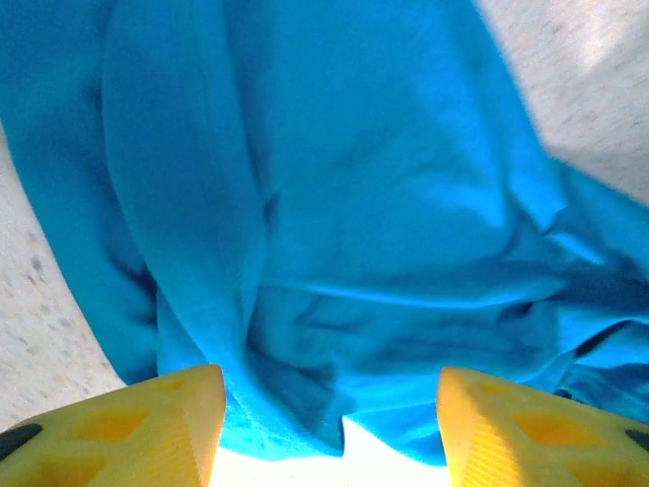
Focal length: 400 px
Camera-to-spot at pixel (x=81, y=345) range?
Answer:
approx. 7.0 inches
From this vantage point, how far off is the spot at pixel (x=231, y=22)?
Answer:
approx. 7.1 inches
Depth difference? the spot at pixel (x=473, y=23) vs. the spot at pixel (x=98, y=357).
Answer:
approx. 2.0 inches
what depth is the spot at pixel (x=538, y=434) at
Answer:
approx. 2.8 inches
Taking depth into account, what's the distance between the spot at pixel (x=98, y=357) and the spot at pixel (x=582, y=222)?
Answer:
approx. 11.4 inches
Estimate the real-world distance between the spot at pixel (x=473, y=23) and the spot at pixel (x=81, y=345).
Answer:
approx. 10.7 inches
